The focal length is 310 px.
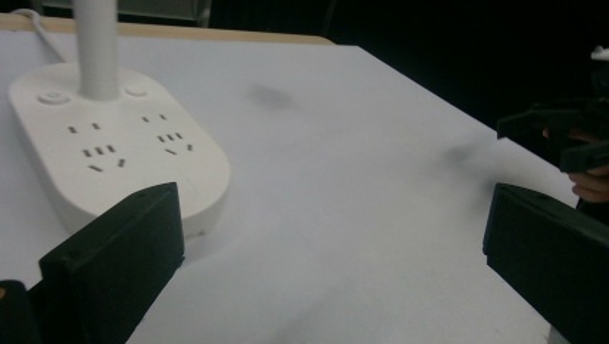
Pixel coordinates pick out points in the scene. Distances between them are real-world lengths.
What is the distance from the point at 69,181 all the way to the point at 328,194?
0.603 feet

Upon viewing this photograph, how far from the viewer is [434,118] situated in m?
0.512

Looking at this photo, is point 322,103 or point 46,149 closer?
point 46,149

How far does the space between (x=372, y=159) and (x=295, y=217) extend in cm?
14.3

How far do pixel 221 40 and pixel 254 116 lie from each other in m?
0.199

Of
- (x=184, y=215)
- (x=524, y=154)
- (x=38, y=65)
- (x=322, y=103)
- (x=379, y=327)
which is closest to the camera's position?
(x=184, y=215)

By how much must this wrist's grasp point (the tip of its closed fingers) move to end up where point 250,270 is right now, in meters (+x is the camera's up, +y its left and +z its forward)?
(-0.054, 0.043, 0.081)

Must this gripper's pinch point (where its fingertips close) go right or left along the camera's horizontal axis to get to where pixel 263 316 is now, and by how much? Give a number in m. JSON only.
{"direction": "left", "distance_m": 0.033}

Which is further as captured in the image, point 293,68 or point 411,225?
point 293,68

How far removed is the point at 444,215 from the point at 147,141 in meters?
0.275

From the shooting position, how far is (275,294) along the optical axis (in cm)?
18.7

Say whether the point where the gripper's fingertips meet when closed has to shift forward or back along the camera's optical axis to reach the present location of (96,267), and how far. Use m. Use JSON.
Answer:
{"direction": "back", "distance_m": 0.057}

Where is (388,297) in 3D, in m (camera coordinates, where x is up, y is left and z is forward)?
(-0.086, -0.058, 0.214)

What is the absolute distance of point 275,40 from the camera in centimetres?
58.8

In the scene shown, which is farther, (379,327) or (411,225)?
(411,225)

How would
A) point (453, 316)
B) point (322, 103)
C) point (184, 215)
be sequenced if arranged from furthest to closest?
point (322, 103), point (453, 316), point (184, 215)

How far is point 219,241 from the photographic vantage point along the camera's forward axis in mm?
202

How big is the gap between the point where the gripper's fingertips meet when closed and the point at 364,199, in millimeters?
180

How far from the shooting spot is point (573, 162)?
273 mm

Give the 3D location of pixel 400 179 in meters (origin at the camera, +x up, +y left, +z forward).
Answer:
(-0.008, -0.102, 0.336)

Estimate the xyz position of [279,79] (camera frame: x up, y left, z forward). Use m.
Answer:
(0.127, 0.035, 0.424)

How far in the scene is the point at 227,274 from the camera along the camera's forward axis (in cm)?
18.7

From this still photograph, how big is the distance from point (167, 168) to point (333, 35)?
151.3 centimetres

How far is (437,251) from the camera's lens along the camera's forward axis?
0.879ft

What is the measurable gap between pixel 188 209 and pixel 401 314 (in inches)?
5.99

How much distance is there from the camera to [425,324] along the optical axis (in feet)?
0.681

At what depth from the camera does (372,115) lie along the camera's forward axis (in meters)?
0.439
